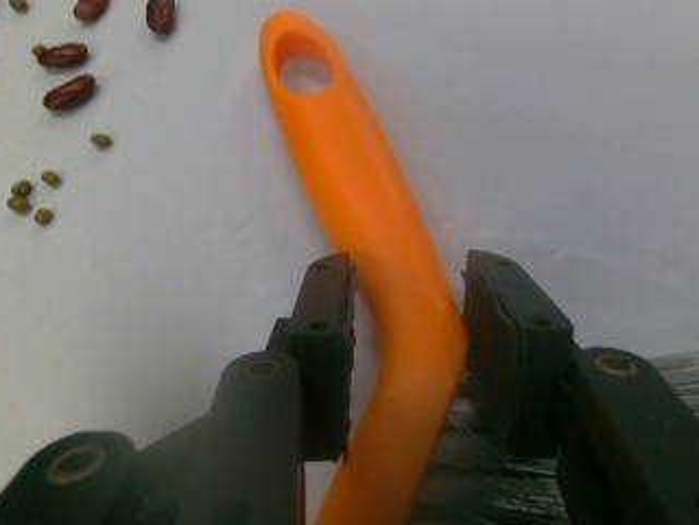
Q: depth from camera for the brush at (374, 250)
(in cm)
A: 10 cm
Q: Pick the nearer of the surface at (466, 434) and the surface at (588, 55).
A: The surface at (466, 434)
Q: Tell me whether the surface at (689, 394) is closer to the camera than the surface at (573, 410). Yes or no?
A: No
